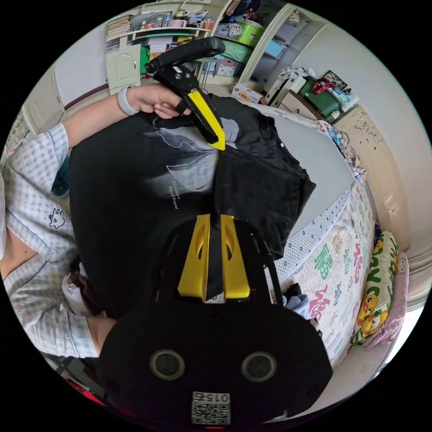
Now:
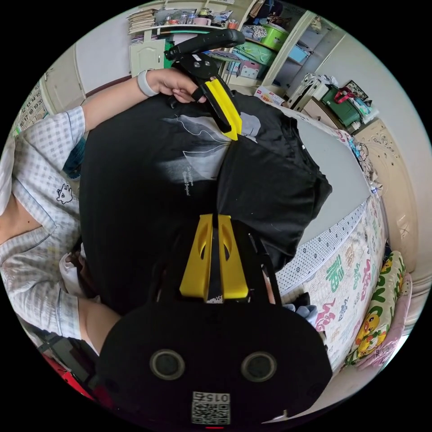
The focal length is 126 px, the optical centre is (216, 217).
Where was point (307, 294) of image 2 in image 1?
[297, 284]
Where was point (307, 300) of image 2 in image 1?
[298, 290]
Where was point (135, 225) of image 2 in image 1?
[131, 242]
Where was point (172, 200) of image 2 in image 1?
[162, 215]
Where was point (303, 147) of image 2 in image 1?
[282, 145]
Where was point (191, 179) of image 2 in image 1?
[177, 193]
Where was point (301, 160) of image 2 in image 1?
[281, 159]
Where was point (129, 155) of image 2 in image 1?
[115, 174]
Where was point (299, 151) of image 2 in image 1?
[278, 150]
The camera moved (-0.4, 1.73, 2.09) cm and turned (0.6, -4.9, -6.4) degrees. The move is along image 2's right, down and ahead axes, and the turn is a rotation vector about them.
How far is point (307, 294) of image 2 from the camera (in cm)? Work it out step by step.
Same point in image 1: (297, 284)
Lens distortion: too large to triangulate
Depth by eye ≈ 21.3 cm
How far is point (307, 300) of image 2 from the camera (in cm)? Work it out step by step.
Same point in image 1: (298, 290)
Lens distortion: too large to triangulate
Depth by eye ≈ 20.4 cm
